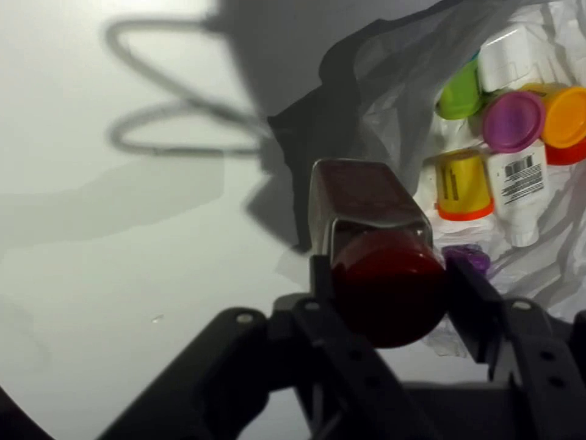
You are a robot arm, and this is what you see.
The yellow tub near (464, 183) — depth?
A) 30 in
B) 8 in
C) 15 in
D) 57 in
C) 15 in
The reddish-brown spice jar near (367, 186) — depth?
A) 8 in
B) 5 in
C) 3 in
A) 8 in
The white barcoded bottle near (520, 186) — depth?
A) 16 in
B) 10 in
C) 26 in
A) 16 in
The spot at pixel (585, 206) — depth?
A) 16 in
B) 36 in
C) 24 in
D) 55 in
A) 16 in
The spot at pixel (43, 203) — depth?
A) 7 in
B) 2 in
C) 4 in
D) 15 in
D) 15 in
